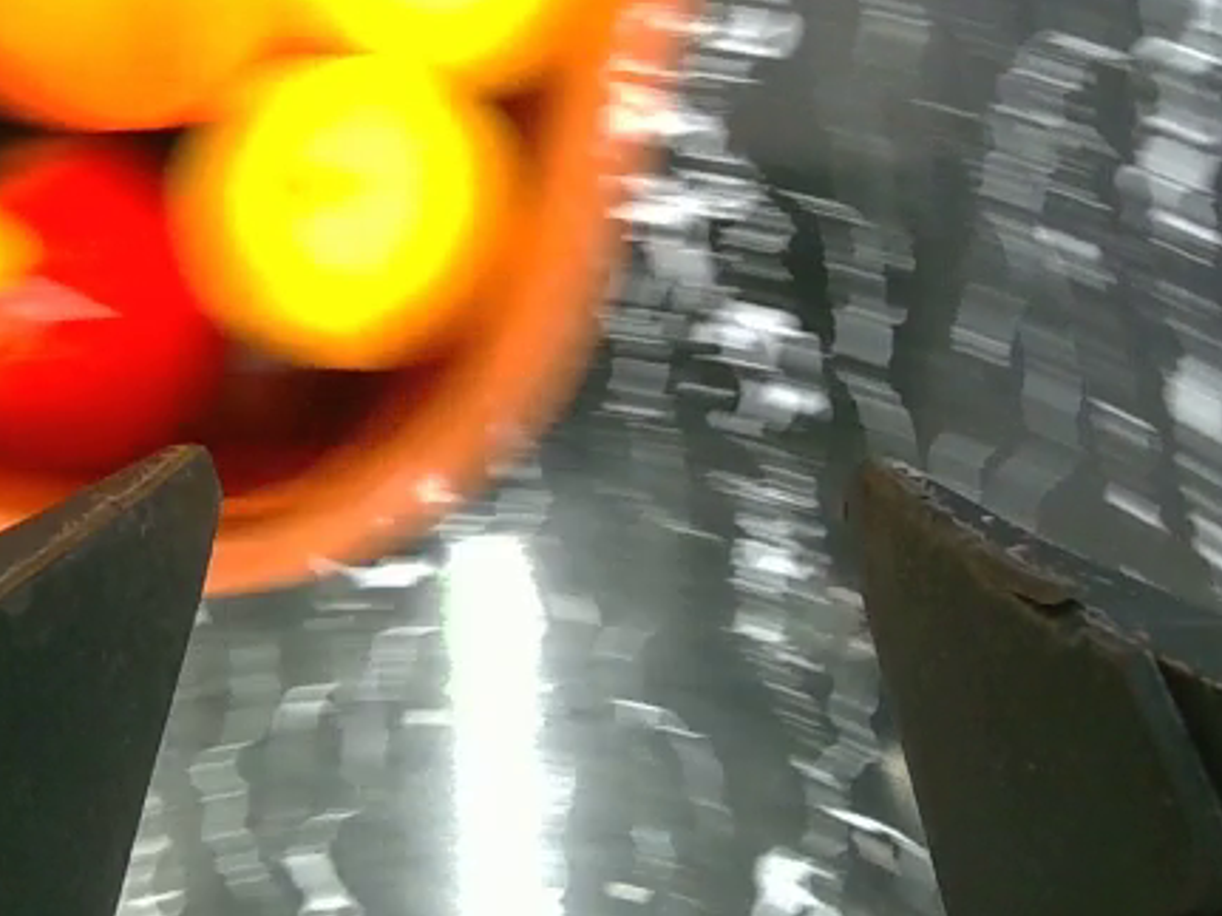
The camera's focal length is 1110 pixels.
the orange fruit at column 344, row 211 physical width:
71 mm
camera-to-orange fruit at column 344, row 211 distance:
221 mm
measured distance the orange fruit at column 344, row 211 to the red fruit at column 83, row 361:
62 mm
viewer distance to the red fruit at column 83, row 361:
225 mm
